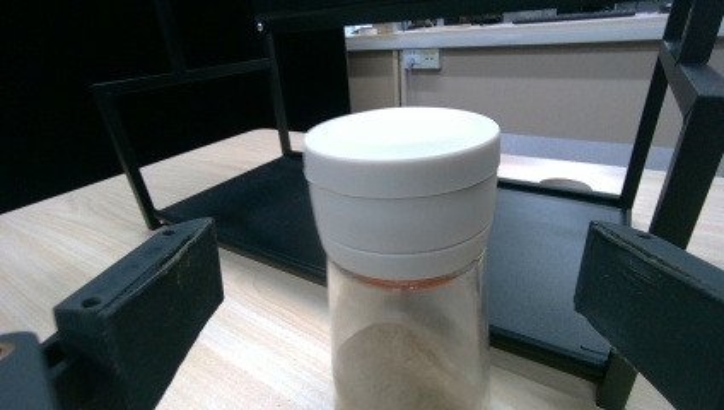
Operator: What's the z-distance of the surface at (84, 180) from the camera?
Robot: About 117.0 centimeters.
Operator: What's the z-distance of the white lid at (407, 263) from the camera?
Robot: About 9.5 centimeters.
Operator: What's the z-distance of the surface at (581, 53) from the camera?
Robot: About 131.6 centimeters.
Operator: What's the z-distance of the surface at (630, 328) from the camera?
Robot: About 7.1 centimeters.
Operator: What's the z-distance of the surface at (494, 250) from the camera?
Robot: About 26.0 centimeters.
Operator: What's the z-distance of the surface at (473, 98) from the camera?
Robot: About 160.9 centimeters.
